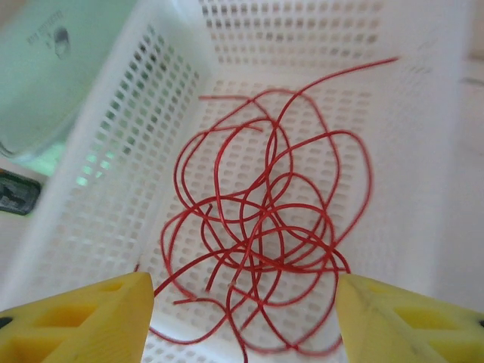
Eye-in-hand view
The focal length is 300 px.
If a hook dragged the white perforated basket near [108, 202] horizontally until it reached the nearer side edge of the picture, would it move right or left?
left
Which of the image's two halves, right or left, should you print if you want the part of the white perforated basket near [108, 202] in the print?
left
